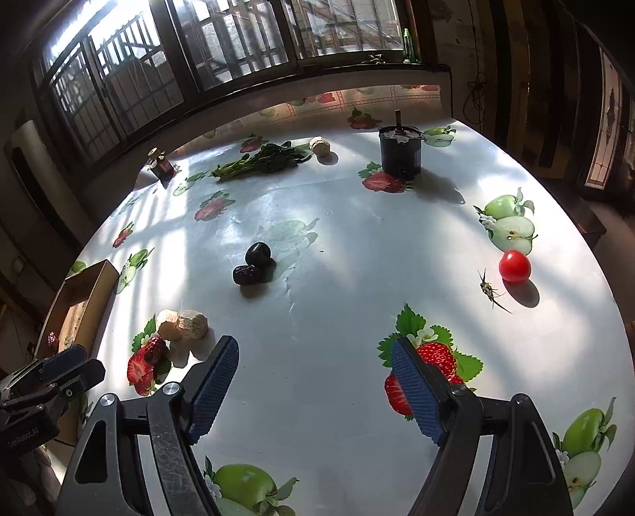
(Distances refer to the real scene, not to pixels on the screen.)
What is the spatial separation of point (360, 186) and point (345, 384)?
0.243 metres

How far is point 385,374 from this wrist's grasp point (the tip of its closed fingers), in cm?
6.3

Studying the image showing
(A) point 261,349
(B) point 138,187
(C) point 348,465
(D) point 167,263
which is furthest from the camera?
(B) point 138,187

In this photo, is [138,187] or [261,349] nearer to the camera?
[261,349]

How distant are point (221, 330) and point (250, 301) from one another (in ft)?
0.127

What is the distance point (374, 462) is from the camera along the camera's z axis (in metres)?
0.116

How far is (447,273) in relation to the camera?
19.2 cm

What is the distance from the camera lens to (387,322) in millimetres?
178

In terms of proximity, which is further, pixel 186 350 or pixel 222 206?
pixel 222 206

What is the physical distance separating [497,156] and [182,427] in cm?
41.3

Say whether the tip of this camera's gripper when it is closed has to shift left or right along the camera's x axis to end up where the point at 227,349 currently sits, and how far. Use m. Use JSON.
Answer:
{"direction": "left", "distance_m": 0.039}

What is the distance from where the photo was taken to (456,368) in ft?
0.462

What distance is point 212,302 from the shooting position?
22.9cm

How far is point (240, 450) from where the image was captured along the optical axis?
136mm

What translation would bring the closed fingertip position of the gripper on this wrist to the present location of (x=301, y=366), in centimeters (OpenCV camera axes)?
(-1.0, 3.2, 4.2)

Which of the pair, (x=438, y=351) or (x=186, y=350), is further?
(x=186, y=350)

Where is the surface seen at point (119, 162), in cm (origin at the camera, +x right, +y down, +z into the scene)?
(-133.8, -76.9, 114.1)

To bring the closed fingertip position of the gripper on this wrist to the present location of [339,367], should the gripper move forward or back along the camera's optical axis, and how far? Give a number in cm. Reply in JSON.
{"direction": "forward", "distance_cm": 3.6}

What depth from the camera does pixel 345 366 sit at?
16.5 centimetres

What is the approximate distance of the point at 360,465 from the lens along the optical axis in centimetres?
11.7

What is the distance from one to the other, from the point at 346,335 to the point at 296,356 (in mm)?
41

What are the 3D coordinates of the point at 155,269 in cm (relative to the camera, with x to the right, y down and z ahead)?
(-22.2, -0.6, 29.1)

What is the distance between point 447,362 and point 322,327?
0.327 ft

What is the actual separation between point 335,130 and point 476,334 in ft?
1.572

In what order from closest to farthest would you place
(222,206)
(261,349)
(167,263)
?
(261,349) → (167,263) → (222,206)

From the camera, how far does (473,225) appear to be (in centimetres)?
21.8

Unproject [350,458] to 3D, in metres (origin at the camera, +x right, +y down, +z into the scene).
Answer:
(0.023, 0.117, 0.122)
